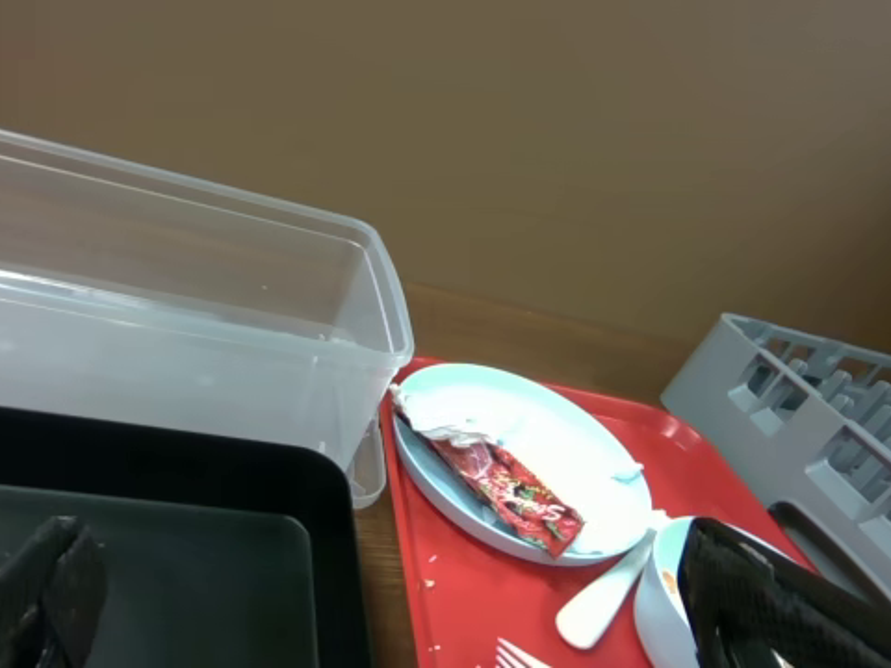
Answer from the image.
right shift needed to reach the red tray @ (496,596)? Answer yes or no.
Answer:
yes
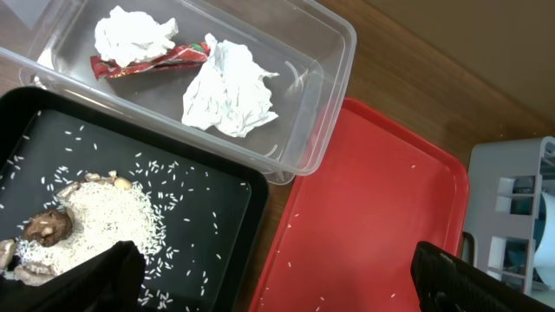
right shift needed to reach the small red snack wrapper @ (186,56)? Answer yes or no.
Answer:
no
